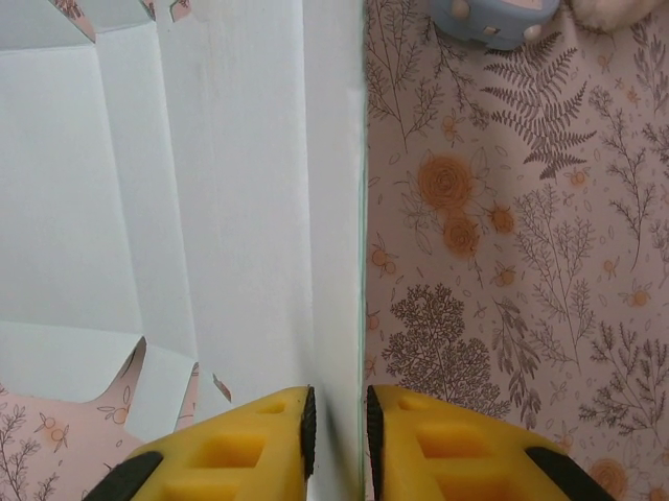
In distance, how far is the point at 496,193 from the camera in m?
0.322

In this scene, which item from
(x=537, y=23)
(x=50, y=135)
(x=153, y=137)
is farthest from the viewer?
(x=537, y=23)

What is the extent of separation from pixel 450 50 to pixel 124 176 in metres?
0.257

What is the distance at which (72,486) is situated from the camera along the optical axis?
25.0cm

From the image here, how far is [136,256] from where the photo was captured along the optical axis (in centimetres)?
20.5

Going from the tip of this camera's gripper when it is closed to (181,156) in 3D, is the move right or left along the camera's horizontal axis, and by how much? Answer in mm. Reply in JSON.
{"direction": "left", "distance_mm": 65}

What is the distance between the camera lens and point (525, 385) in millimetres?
322

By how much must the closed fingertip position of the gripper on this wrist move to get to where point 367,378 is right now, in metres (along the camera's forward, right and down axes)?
(0.201, 0.020, 0.057)

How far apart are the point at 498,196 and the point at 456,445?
0.930 feet

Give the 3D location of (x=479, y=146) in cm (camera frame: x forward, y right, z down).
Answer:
(32.1, 11.2, -8.2)

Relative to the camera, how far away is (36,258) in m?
0.218

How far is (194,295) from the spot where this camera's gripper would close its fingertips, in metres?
0.113

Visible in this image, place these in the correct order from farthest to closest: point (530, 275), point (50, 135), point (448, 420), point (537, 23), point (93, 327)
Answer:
point (530, 275)
point (537, 23)
point (93, 327)
point (50, 135)
point (448, 420)

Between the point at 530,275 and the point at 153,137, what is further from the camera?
the point at 530,275

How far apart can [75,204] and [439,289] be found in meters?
0.240

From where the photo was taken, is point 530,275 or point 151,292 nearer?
point 151,292

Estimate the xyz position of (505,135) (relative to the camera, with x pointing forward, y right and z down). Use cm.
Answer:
(32.6, 13.5, -9.3)

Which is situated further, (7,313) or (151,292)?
(7,313)

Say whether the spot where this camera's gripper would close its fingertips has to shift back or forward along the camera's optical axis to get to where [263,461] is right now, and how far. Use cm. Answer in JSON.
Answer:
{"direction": "back", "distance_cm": 3.2}

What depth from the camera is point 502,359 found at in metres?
0.318

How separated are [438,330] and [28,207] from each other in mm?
269

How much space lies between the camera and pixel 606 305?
0.342 meters

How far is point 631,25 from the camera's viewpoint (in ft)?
1.174

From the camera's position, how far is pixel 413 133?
1.013 feet

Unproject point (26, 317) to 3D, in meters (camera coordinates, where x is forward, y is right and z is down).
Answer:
(0.231, -0.178, 0.039)

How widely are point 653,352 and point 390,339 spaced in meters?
0.243

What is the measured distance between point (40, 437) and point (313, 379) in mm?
240
